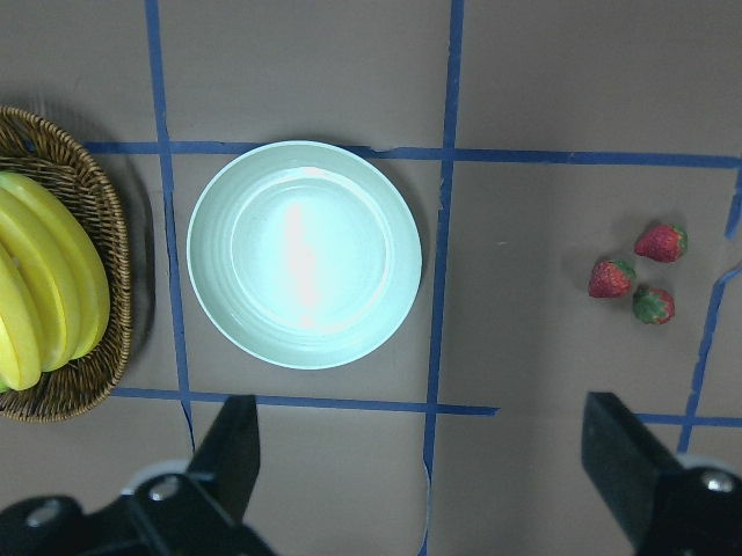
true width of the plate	19.7 cm
